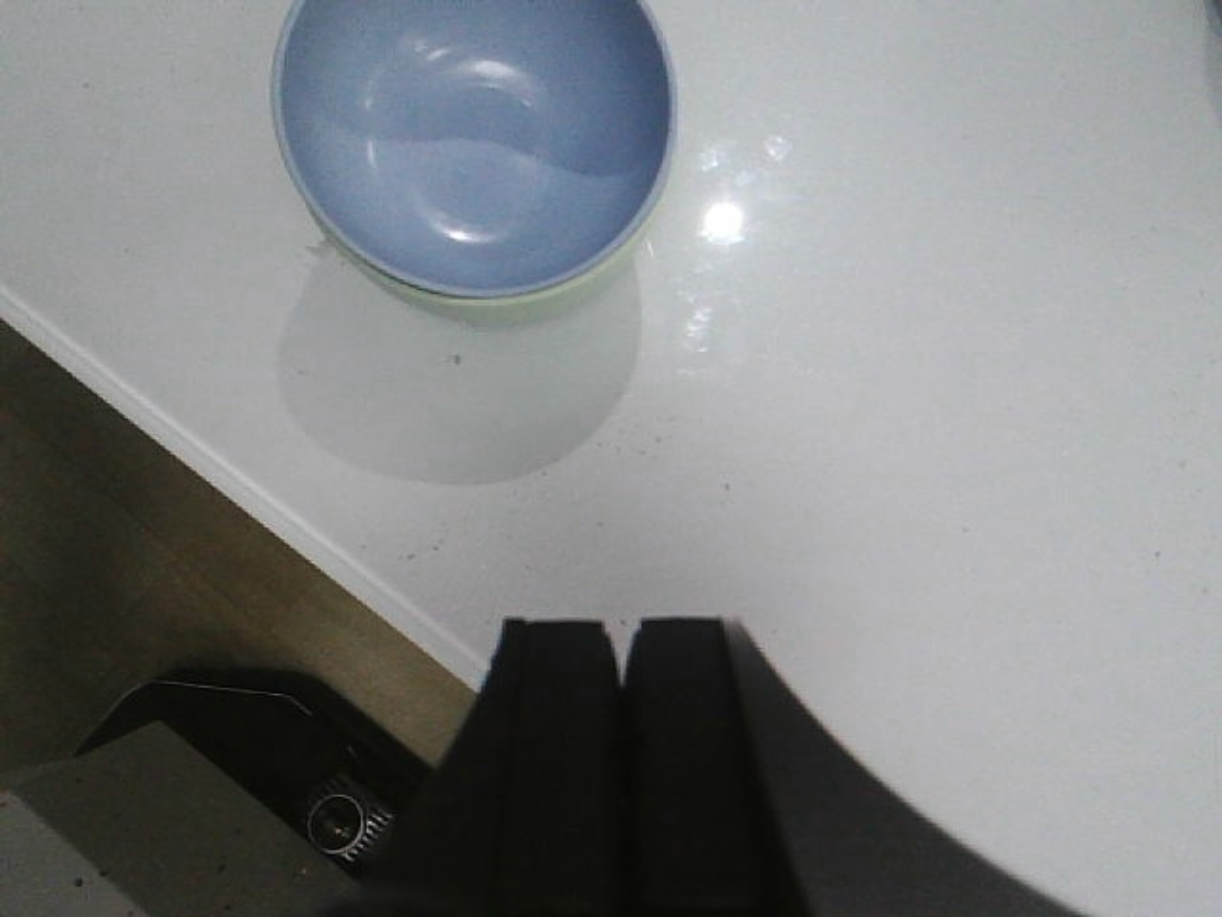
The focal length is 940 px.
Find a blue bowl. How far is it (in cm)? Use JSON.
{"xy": [478, 144], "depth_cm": 39.0}
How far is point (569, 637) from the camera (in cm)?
11.0
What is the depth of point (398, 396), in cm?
37.0
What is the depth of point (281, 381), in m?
0.370
